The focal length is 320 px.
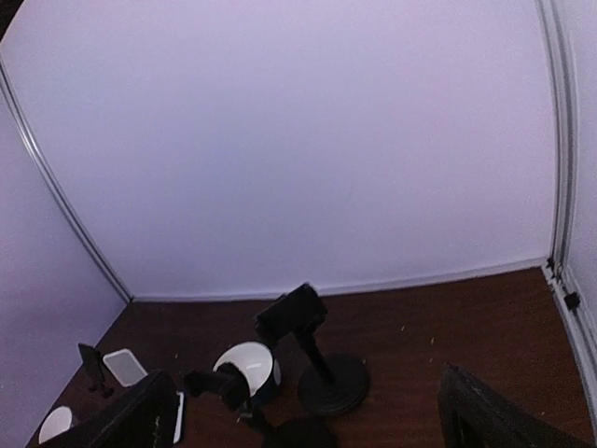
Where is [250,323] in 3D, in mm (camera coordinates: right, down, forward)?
(-108, 207, 619)

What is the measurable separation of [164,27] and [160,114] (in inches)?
6.75

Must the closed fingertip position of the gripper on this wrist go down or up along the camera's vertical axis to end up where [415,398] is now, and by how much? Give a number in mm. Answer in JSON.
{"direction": "down", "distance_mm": 186}

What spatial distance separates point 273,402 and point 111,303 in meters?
0.748

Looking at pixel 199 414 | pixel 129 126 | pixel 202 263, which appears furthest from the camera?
pixel 202 263

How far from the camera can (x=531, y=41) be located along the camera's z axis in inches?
12.66

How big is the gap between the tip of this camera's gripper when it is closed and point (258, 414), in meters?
0.259

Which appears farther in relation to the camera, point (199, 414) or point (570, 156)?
point (199, 414)

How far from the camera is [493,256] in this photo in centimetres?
52.4

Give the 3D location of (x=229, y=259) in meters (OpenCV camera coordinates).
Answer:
(-0.168, 0.087, 0.711)

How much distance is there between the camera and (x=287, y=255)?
0.655 m

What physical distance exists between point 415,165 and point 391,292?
0.233m

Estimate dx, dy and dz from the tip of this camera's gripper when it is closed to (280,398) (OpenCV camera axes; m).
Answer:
(-0.038, 0.222, 0.352)

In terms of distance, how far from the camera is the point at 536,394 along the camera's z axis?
0.948 ft

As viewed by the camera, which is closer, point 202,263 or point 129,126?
point 129,126

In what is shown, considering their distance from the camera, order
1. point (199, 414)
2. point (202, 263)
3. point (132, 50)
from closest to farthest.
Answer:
point (199, 414) → point (132, 50) → point (202, 263)

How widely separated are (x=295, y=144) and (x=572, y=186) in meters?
0.479

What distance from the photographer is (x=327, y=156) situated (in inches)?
20.31

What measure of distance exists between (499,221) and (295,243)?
1.290ft

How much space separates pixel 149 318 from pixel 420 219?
70.7 cm

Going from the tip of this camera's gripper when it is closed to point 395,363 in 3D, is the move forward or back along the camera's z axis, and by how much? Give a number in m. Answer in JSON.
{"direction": "forward", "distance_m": 0.336}

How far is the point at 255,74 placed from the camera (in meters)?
0.469

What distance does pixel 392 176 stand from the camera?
504 mm

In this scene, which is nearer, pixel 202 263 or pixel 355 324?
pixel 355 324

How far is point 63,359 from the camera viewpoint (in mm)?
681

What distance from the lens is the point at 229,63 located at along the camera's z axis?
1.538ft

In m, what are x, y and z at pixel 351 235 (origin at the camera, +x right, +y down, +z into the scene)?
(0.090, 0.026, 0.588)
